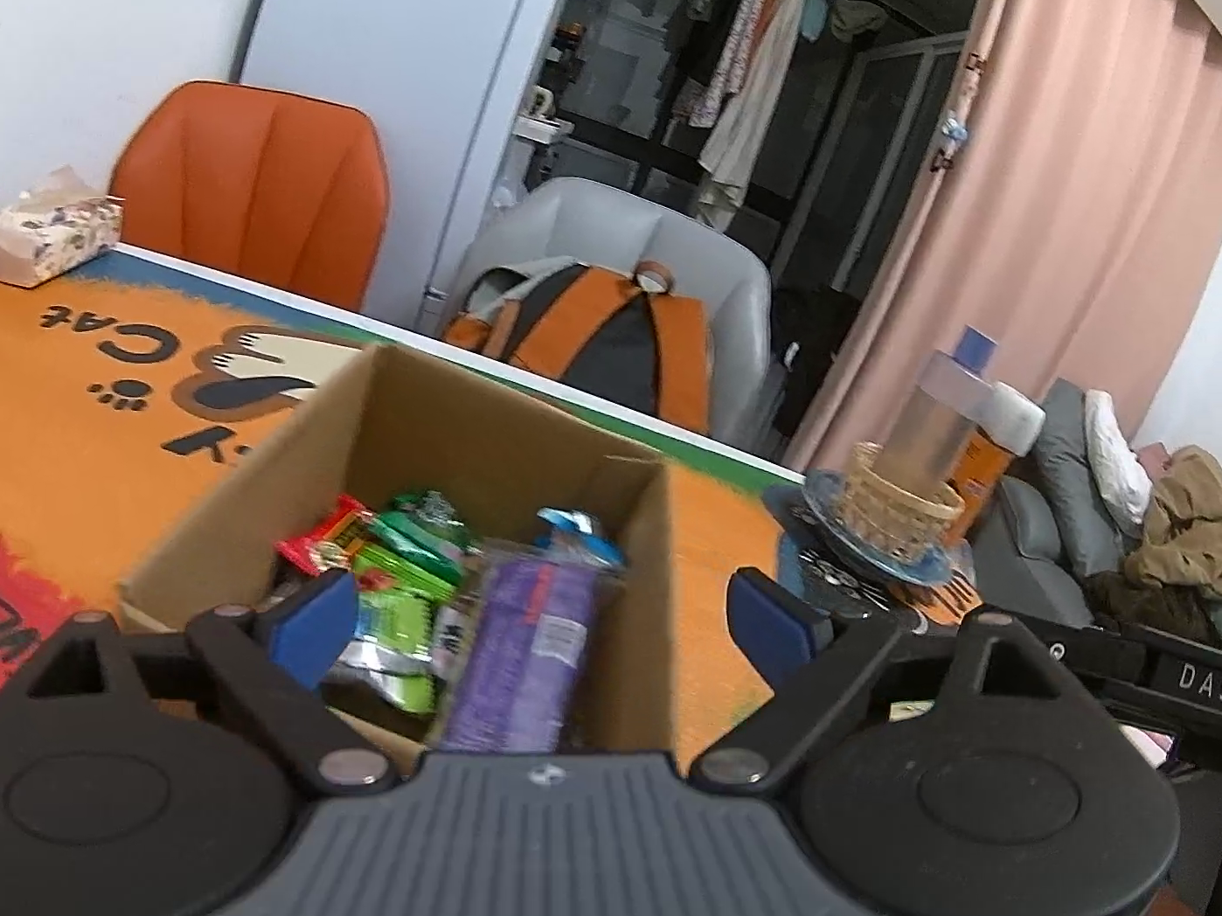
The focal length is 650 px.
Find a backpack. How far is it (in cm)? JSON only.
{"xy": [606, 333], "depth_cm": 84.8}
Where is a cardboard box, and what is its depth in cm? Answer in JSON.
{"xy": [398, 419], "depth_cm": 32.3}
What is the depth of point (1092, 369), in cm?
166.4
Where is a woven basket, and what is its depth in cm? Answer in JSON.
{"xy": [898, 523], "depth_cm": 46.0}
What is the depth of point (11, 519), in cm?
24.0
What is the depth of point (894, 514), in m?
0.461
